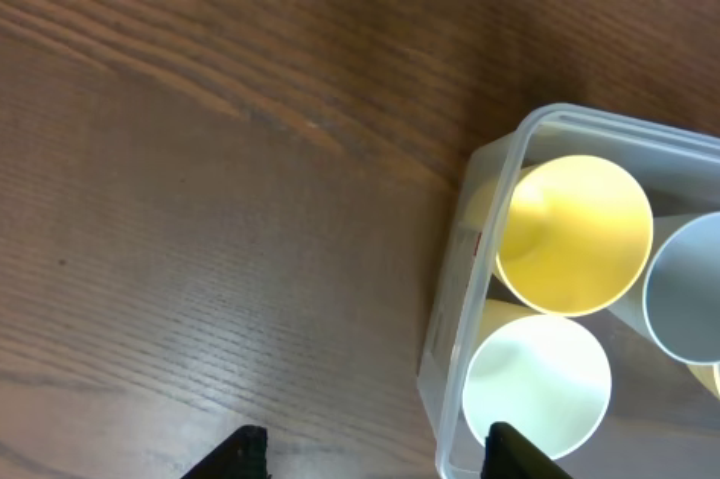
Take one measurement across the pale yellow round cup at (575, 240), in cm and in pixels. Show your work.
True span ≈ 7.4 cm
Opposite edges: (558, 314), (596, 158)
Span in pixels = √((596 − 558)² + (314 − 158)²) = 161 px
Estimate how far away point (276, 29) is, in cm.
27.9
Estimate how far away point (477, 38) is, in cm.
29.3
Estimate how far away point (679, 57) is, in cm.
30.9
